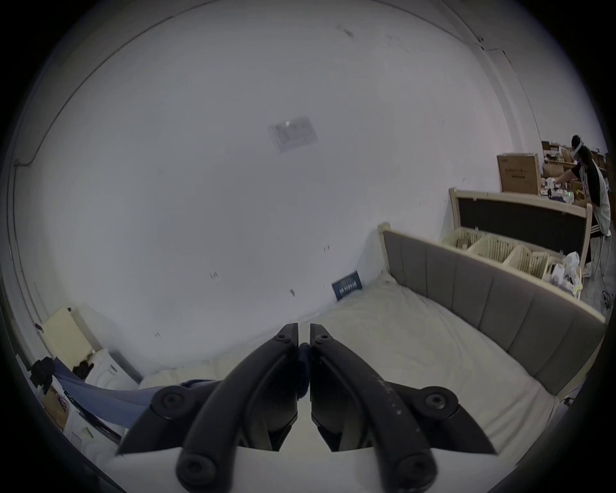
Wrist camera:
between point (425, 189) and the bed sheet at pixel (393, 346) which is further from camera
Point (425, 189)
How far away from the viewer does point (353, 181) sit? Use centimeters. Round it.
94 cm
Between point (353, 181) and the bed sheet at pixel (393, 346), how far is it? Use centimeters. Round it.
83 cm
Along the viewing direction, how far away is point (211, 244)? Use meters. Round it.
0.83 m
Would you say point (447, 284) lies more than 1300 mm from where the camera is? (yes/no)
No
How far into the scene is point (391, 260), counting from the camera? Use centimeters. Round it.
95 cm
